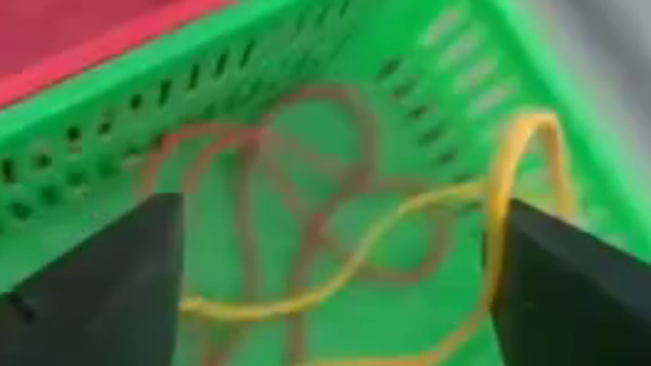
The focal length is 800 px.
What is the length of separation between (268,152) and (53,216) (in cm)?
5.6

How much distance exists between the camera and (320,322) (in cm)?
20.4

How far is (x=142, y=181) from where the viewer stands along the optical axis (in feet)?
0.628

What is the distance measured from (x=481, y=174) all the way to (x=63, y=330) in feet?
0.502

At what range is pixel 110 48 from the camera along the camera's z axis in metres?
0.146

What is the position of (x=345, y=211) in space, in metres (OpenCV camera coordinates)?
(0.005, 0.007, 0.211)

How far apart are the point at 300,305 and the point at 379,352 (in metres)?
0.025

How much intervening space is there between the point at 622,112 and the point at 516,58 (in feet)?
4.729

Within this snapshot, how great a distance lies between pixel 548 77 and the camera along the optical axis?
0.583 ft

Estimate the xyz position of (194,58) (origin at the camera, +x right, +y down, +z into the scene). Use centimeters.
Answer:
(-2.6, -2.5, 15.7)

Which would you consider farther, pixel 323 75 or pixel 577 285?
pixel 323 75

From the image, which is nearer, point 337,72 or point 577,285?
point 577,285

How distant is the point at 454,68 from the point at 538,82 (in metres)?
0.023

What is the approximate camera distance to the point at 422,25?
0.196 metres

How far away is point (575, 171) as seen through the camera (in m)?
0.184

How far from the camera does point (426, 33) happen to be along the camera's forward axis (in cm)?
19.6

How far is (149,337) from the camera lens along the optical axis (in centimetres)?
8.7

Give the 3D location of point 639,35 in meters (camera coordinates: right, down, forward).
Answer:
(0.614, -0.292, 1.586)

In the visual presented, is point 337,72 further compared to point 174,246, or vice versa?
point 337,72

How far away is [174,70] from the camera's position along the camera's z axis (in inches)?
6.14

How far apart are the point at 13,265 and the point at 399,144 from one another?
4.04 inches
